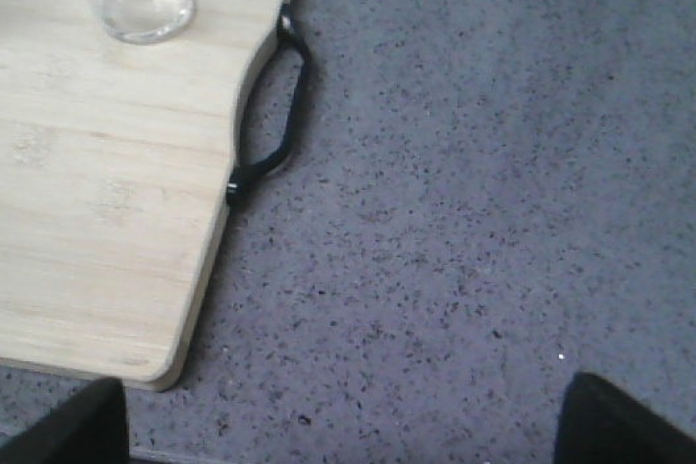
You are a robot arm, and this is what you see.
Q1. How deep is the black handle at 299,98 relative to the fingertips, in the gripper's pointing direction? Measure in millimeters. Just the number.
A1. 202

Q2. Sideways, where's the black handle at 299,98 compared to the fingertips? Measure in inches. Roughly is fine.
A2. 1 to the left

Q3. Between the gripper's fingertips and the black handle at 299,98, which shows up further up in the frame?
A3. the black handle at 299,98

